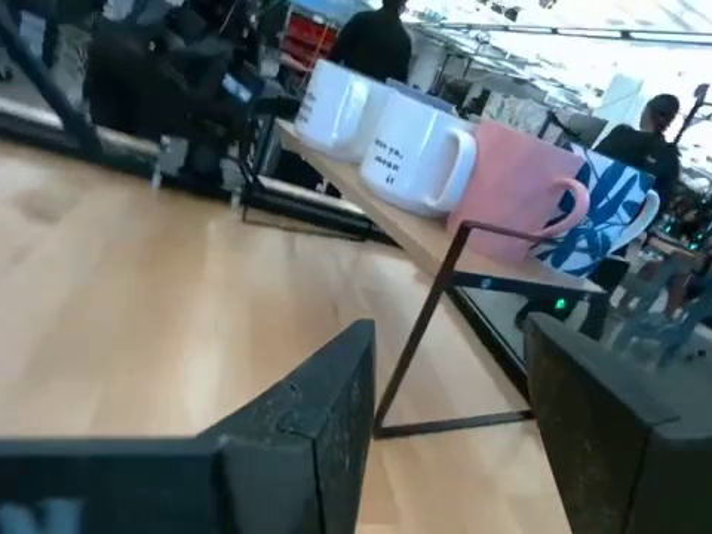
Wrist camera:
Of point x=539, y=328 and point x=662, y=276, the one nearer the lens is point x=539, y=328.
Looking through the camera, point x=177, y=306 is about 436 mm away.
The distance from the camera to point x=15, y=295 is 376 mm.
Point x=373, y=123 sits 495 mm from the camera.
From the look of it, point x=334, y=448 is 68 mm from the camera.
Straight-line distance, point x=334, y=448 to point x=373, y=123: 461 mm.
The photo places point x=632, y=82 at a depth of 3714 mm.
